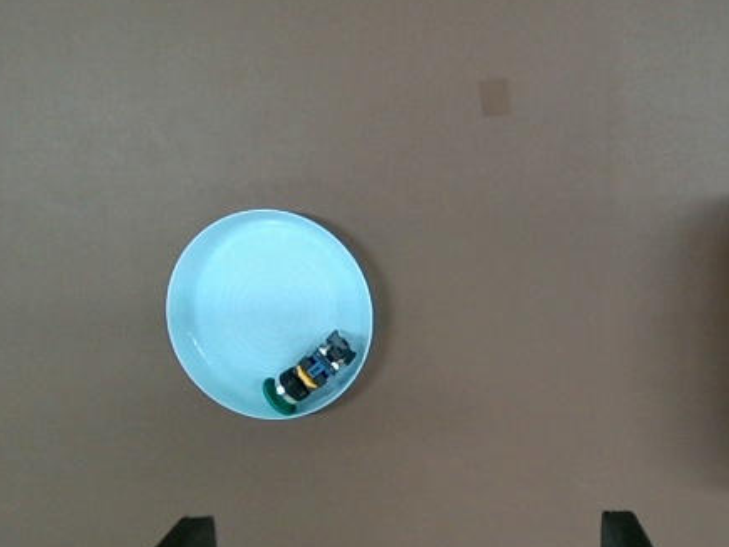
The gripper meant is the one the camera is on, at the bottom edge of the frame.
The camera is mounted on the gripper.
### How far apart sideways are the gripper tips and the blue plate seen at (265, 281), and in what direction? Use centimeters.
Left by 15.8 cm

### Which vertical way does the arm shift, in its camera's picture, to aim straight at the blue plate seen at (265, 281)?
Up

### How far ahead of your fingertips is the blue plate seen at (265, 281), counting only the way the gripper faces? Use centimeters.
Approximately 41.5 cm

